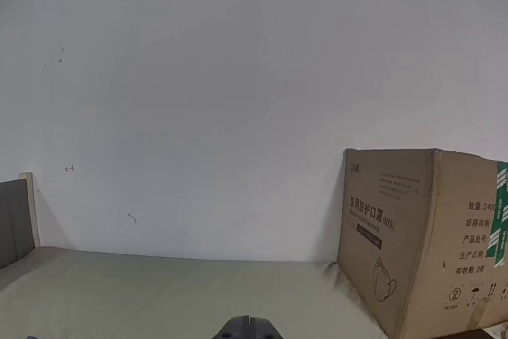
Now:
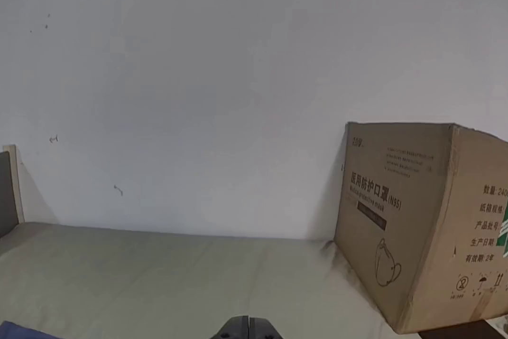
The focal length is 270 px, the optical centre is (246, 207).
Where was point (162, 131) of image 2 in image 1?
[173, 162]
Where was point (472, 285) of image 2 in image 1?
[464, 295]
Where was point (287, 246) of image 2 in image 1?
[292, 268]
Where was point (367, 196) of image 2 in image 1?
[365, 218]
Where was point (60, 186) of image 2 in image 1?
[76, 213]
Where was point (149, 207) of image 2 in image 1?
[161, 234]
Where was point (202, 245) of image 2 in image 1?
[212, 268]
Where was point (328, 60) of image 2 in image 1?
[325, 91]
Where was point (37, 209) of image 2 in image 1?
[53, 234]
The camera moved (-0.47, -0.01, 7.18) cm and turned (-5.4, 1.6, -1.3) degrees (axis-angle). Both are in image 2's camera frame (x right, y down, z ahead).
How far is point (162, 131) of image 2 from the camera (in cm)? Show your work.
Same point in image 1: (173, 162)
Lens distortion: small
Without the rotation = (173, 162) rotated by (5.4, -1.6, 1.3) degrees = (165, 133)
Shift in x = 165 - 162 = 3 px, too small to triangulate
Estimated depth ≈ 99.5 cm
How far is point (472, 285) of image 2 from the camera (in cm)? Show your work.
Same point in image 1: (464, 295)
Lens distortion: too large to triangulate
Estimated depth ≈ 50.3 cm
